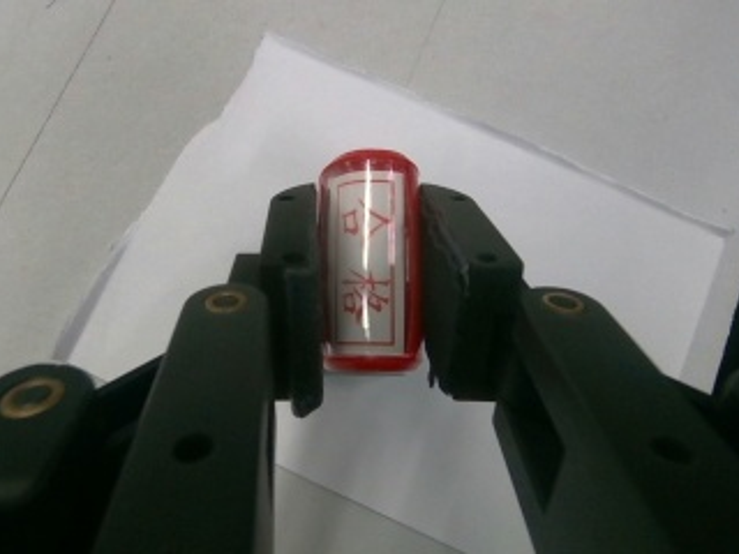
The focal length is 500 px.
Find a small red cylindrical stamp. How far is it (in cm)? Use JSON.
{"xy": [368, 181], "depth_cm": 10.7}
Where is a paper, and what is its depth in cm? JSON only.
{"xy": [398, 446], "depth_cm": 13.1}
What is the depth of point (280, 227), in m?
0.10
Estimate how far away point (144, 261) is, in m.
0.14
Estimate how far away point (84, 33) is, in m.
0.15
